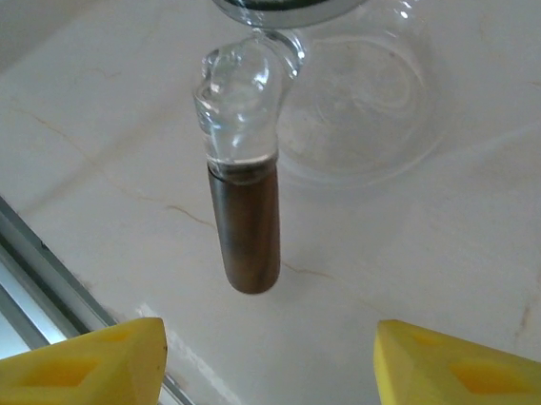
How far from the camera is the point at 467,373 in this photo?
0.071 meters

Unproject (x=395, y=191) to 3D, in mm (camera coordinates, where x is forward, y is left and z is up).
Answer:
(177, -59, 5)

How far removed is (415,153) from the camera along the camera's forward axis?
180 millimetres

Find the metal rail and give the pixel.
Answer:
(19, 261)

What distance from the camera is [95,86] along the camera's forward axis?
246 millimetres

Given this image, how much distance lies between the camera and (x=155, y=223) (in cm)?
20.3

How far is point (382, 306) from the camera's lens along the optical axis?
163mm

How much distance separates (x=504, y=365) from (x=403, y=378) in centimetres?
1.9

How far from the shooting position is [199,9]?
244mm

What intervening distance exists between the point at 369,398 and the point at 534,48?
181 millimetres

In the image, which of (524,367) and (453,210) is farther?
(453,210)

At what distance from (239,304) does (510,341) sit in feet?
0.375

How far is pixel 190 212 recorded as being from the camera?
20.0 centimetres

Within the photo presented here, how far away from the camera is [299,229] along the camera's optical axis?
18.3cm

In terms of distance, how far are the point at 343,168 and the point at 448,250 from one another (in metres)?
0.061

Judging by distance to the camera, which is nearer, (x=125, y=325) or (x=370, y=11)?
(x=125, y=325)

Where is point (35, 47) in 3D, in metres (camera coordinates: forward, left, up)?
(0.273, 0.175, 0.116)

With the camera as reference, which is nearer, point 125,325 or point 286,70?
point 125,325
